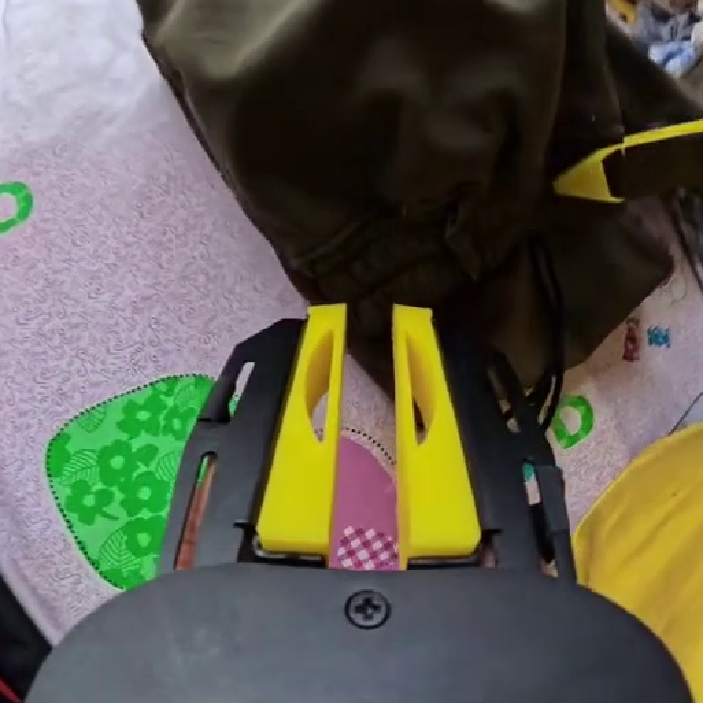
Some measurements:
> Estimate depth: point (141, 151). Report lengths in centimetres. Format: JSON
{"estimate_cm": 22.2}
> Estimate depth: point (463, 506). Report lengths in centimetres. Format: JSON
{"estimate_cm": 7.0}
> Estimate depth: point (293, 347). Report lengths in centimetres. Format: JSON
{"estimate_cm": 10.5}
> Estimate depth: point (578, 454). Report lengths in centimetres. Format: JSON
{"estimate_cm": 27.8}
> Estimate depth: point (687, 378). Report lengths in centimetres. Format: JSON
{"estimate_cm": 32.5}
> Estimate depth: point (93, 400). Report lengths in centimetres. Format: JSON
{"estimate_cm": 20.6}
